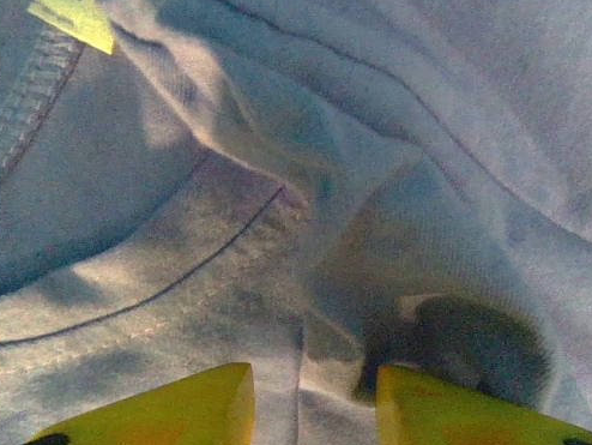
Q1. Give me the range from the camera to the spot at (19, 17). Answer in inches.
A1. 3.4

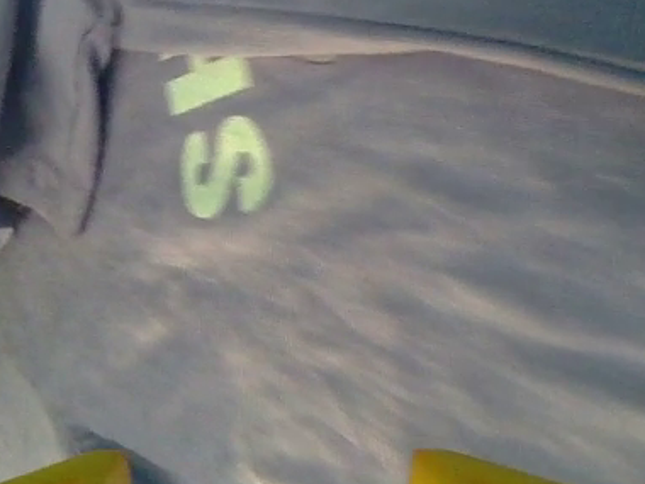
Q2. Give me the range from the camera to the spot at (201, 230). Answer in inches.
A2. 7.9

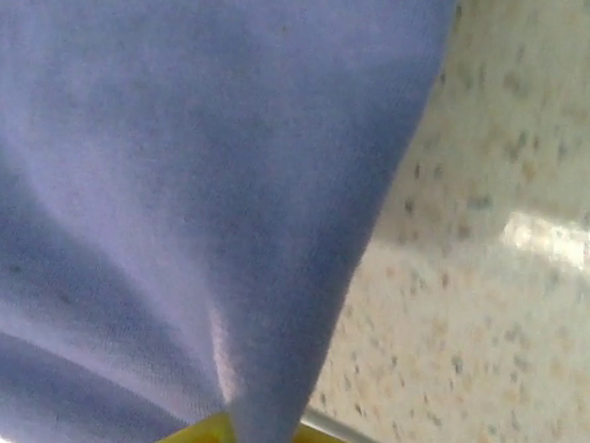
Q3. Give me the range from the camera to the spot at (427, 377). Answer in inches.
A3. 6.4

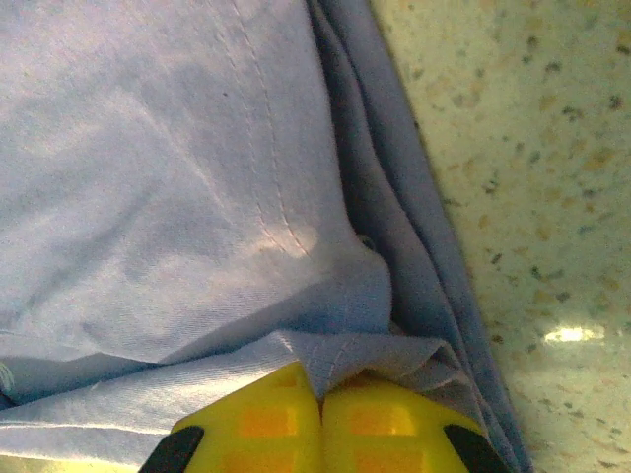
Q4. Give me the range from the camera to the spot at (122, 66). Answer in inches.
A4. 3.9

